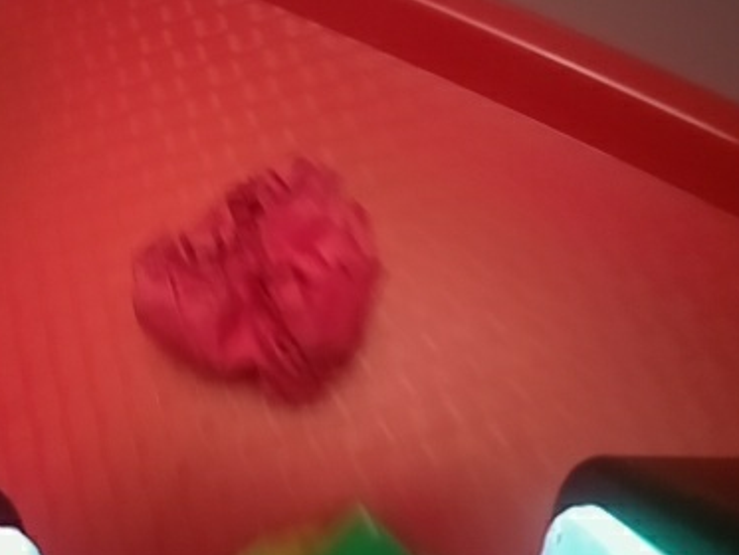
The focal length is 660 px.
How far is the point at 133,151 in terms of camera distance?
16.8 cm

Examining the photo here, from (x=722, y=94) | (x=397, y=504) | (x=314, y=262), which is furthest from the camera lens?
(x=722, y=94)

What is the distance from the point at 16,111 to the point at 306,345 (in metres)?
0.115

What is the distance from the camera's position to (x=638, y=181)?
0.175 metres

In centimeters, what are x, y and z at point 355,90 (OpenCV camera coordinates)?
(-0.3, -5.0, 17.6)

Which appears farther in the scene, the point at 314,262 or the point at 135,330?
the point at 135,330

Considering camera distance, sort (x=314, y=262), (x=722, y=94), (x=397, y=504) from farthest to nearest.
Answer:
(x=722, y=94) → (x=397, y=504) → (x=314, y=262)

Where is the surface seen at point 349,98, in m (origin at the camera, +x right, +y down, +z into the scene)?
(-0.005, -0.048, 0.176)

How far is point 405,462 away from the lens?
15.3cm

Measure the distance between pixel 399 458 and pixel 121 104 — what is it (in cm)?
11.8

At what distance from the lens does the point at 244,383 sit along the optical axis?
0.508 feet

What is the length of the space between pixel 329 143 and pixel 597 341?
8.2 cm

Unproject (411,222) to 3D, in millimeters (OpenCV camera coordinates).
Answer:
(11, -14, 168)

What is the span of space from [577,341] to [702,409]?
0.033m

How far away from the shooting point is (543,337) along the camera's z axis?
0.163 meters

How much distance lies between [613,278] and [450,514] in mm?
69

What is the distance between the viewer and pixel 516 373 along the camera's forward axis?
0.160 m

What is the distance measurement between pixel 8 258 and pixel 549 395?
13.9 cm

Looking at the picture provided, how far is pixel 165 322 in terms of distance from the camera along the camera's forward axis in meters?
0.126

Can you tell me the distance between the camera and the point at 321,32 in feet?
0.589

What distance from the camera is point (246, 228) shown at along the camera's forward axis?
12.3 centimetres
